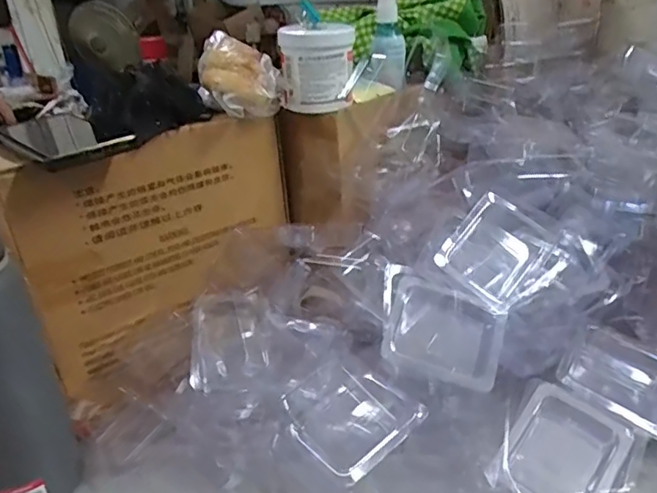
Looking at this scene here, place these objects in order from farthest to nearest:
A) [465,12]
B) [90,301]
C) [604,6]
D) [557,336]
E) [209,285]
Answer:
1. [604,6]
2. [465,12]
3. [209,285]
4. [90,301]
5. [557,336]

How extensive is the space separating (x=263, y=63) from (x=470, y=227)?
0.27 metres

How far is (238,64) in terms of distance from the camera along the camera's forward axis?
21.83 inches

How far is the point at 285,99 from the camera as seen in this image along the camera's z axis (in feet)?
1.97

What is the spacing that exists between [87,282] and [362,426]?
290 millimetres

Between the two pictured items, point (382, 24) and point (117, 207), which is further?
point (382, 24)

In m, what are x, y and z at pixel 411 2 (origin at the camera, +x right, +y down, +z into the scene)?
(0.106, -0.310, 0.703)

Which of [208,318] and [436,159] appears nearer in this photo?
[208,318]

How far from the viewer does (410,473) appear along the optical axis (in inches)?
18.93

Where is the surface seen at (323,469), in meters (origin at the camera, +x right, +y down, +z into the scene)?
(-0.005, 0.191, 0.474)

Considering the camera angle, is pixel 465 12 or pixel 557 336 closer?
pixel 557 336

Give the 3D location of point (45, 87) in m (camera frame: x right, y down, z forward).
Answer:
(-1.289, -0.724, 2.524)

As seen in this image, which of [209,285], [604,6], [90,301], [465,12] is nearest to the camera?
[90,301]

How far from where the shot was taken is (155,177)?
54.8cm

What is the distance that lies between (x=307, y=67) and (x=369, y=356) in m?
0.29

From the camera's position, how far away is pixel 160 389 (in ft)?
1.74

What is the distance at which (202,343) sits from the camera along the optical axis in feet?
1.68

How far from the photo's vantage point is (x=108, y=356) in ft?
1.84

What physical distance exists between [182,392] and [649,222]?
47.8 centimetres

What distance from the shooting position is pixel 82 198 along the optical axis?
0.50 metres

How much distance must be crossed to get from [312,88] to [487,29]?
0.29 metres

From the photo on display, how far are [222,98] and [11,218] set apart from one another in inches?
8.40

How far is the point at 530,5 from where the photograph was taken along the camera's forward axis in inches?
29.54
